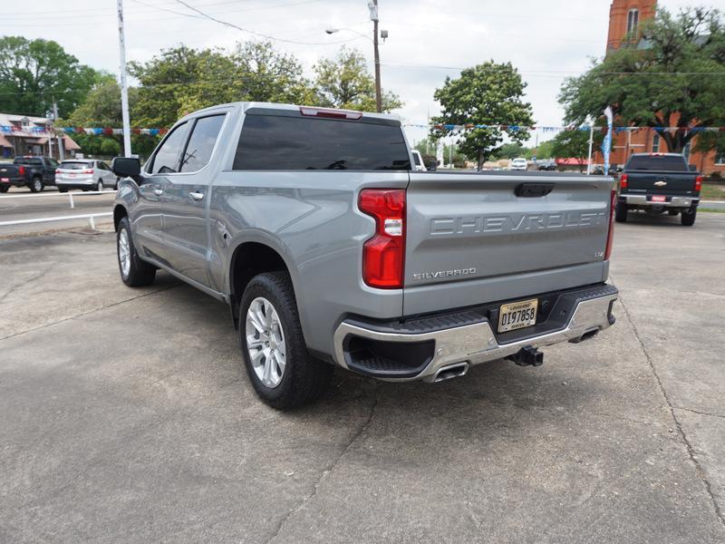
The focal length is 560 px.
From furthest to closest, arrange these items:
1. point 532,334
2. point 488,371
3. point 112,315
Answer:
point 112,315, point 488,371, point 532,334

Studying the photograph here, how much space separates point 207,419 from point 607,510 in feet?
7.14

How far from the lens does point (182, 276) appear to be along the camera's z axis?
4.90m

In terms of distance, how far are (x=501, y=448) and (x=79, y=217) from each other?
382 inches

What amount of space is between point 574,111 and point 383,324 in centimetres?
4261

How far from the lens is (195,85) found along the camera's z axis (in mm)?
40188

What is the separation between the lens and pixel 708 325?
5.36 m

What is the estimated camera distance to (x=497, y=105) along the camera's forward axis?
147 feet

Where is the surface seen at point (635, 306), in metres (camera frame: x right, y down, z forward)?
(2.96, 0.37, 6.06)

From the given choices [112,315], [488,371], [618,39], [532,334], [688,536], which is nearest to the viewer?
[688,536]

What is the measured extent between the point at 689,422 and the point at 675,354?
1368 millimetres

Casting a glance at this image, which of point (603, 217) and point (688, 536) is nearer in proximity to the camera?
point (688, 536)

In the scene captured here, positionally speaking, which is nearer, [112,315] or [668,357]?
[668,357]

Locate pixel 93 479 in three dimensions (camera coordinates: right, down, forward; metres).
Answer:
(-1.29, 1.00, 2.69)

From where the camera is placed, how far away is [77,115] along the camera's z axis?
62969 millimetres

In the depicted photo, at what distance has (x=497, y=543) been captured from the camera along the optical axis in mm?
2254

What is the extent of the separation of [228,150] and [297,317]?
1.62m

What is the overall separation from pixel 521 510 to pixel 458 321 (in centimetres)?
88

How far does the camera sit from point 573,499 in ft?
8.39

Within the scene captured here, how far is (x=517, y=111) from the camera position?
4462cm

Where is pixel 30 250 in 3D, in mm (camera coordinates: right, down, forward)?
(-5371, -344, 9039)

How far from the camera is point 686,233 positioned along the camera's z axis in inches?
507

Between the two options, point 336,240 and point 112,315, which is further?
point 112,315
